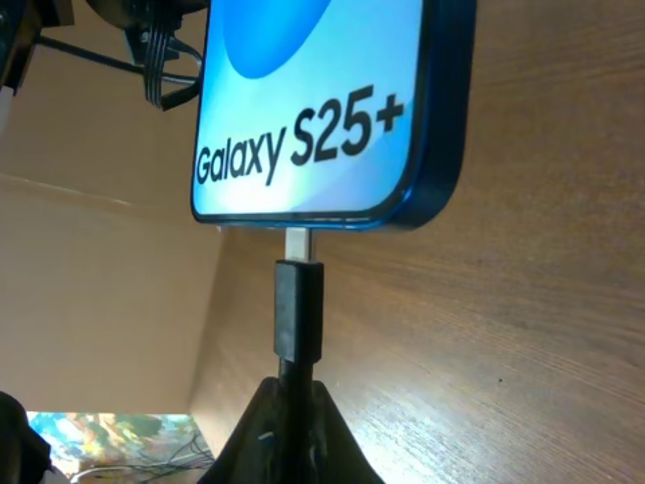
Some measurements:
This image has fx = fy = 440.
[request] Estimate depth: the charger @ column 298, row 311. Report lengths in cm.
[reply] 8.3 cm
[request] For this image, determine the depth of the spot at pixel column 77, row 293. Report lengths in cm.
[reply] 77.7 cm
[request] Say how far the charger @ column 298, row 311 is from the phone @ column 317, row 121. Report lengths in cm.
[reply] 3.5 cm
[request] How far away does the phone @ column 317, row 121 sit from the point where this was shot? Report lengths in cm.
[reply] 7.3 cm
[request] What's the z-distance of the spot at pixel column 642, row 440 from the camera? Report lengths in cm.
[reply] 24.4 cm
[request] Depth estimate for the spot at pixel column 38, row 303, please. Report lengths in cm.
[reply] 75.2 cm
[request] Say which is more distant from the camera: the spot at pixel column 90, row 174 or the spot at pixel column 512, row 166.
[reply] the spot at pixel column 90, row 174
[request] What's the distance from my viewpoint to the spot at pixel column 555, row 227? Report lengths in cm.
[reply] 30.6 cm
